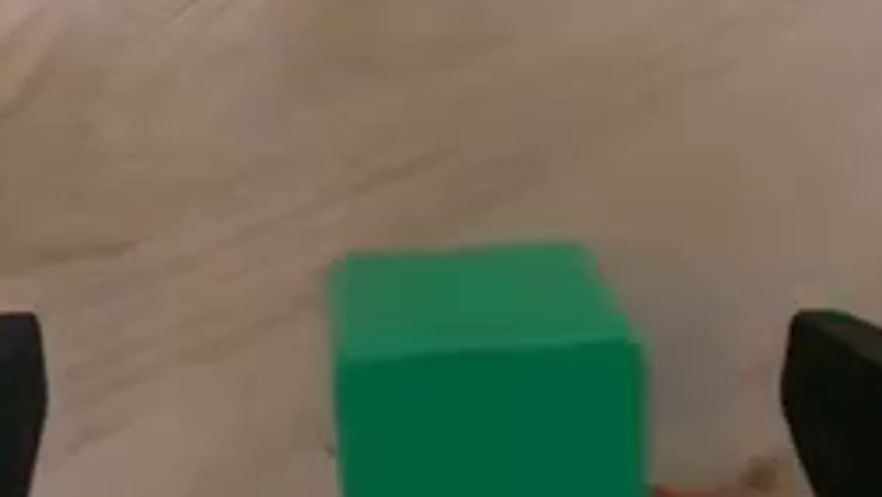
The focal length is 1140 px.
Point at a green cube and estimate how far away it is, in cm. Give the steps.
Position in the image: (488, 351)
Opposite edges: (341, 441), (642, 425)
Apparent span = sqrt((642 - 341)**2 + (441 - 425)**2) = 301 px
Actual span ~ 2.9 cm
Depth = focal length * actual span / apparent span = 1140 * 2.9 / 301 = 11.0 cm
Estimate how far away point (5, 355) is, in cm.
9.5
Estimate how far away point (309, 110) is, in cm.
13.0
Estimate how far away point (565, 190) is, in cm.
13.3
